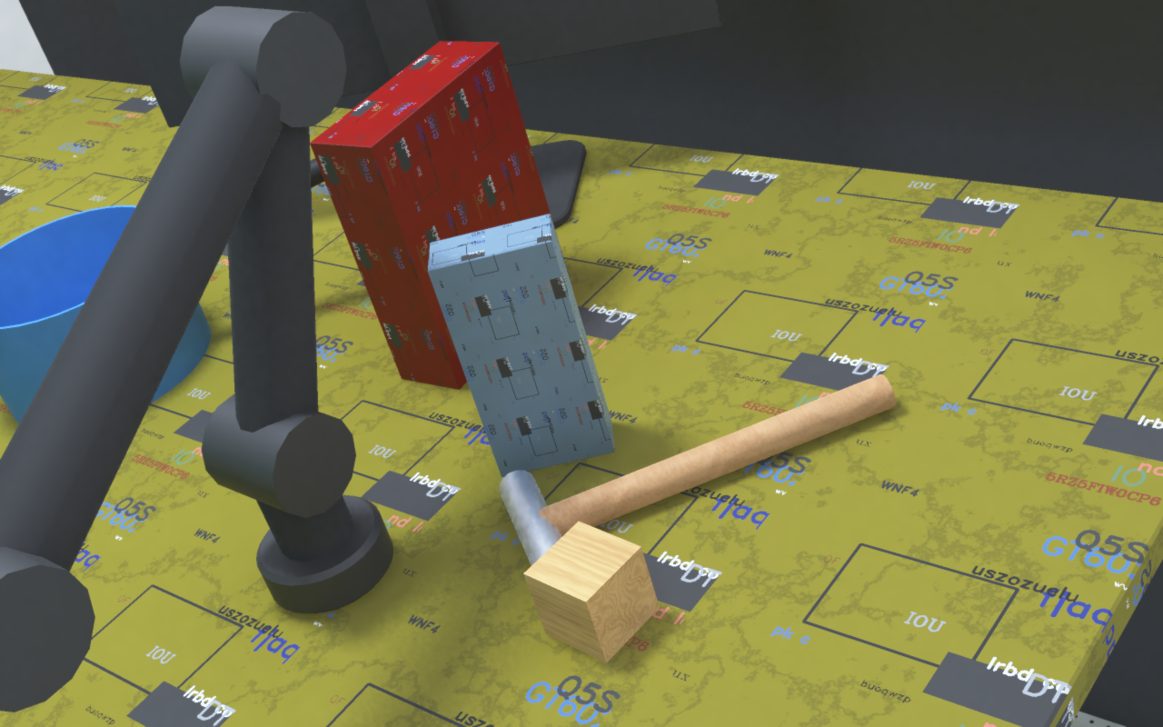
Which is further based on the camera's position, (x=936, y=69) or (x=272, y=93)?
(x=936, y=69)

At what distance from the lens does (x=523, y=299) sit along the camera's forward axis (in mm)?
1014

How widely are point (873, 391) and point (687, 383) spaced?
16.0 centimetres

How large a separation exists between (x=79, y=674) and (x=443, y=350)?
36.4cm

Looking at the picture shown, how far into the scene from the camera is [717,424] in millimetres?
1088

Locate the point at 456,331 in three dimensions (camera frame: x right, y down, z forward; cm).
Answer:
(-8.6, -2.2, 102.6)

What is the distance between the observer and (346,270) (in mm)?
1426

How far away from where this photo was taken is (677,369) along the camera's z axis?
1158 mm

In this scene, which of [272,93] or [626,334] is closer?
[272,93]

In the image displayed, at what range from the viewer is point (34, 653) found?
0.687 meters

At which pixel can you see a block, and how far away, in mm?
[592, 591], 897 mm

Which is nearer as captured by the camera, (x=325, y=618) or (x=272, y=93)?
(x=272, y=93)

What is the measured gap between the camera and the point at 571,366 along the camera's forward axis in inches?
41.22

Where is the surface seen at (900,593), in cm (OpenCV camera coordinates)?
(19.5, 14.1, 90.7)

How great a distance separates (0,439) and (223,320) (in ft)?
0.739

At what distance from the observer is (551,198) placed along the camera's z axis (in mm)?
1421

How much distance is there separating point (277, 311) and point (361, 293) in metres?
0.438

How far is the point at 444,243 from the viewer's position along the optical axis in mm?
1023
